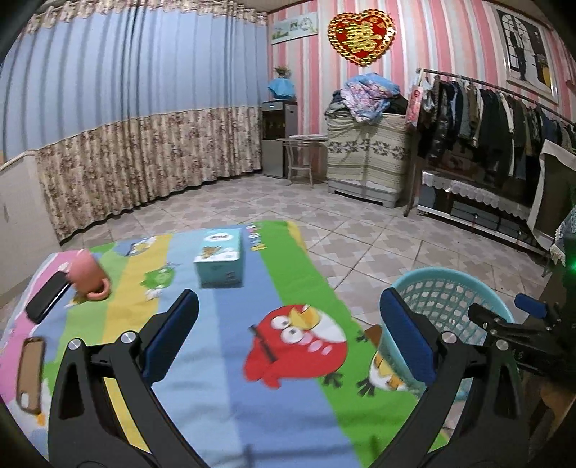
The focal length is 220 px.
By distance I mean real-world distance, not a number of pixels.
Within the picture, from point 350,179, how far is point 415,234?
2.876 feet

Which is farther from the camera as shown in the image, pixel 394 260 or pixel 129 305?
pixel 394 260

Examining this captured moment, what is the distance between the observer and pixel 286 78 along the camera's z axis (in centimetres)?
252.6

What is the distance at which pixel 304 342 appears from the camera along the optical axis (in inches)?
9.79

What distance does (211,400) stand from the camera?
0.170 metres

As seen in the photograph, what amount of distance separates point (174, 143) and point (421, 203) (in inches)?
104.59

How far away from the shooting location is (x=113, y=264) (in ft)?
1.210

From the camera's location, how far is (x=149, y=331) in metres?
0.068

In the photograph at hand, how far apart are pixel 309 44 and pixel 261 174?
6.556 feet

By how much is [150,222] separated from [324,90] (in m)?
2.446

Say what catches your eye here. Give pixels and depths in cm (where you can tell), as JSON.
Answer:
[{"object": "cartoon-bird mat", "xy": [223, 378], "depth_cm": 19.8}, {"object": "dark phone", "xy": [46, 297]}, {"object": "clothes rack", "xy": [504, 119]}, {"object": "pink mug", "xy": [88, 275]}, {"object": "teal tissue box", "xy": [219, 263], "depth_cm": 33.1}, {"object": "tiled floor", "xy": [360, 238], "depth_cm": 146.4}]

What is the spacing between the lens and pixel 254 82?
101.89 inches

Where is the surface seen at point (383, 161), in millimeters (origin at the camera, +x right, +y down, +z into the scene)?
(870, -610, 1817)

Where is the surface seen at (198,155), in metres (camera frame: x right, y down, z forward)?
(-1.078, -0.886, 2.443)

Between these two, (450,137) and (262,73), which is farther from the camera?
(262,73)

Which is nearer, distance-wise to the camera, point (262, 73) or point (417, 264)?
point (417, 264)

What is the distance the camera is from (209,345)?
0.780ft

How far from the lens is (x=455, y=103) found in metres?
1.176
